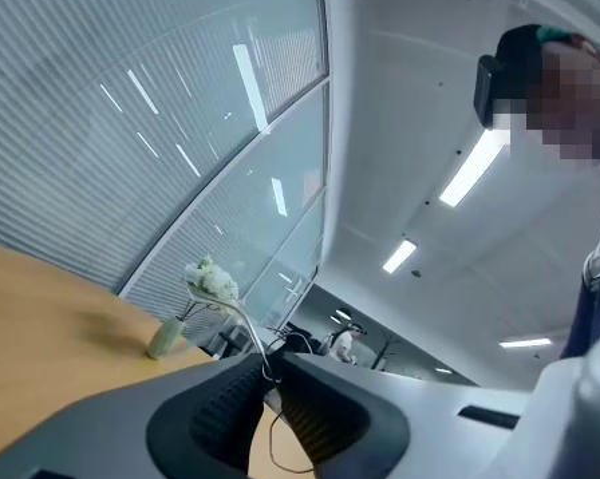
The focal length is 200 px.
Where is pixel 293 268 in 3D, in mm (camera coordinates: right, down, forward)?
(-75, 375, 2623)

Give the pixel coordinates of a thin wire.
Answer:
[249,325]

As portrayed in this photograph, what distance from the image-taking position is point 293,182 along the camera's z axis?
146.8 centimetres

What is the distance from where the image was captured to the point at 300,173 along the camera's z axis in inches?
58.59

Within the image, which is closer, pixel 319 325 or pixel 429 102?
pixel 429 102

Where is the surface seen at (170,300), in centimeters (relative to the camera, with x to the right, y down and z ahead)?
(-64.7, 30.2, 86.2)

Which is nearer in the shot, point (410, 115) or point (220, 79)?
point (220, 79)

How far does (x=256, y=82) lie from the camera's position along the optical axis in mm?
732

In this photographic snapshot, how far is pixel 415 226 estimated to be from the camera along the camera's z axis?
3364mm

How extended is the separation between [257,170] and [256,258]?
2.359ft

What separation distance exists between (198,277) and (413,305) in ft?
17.604

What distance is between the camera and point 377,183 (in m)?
3.084

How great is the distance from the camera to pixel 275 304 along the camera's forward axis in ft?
8.886

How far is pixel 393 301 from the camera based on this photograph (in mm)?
4712

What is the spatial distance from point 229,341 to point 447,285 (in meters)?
4.380

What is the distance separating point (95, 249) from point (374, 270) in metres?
5.030

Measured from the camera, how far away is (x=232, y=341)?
1496mm

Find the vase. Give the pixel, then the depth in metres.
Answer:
(161, 339), 0.390 metres
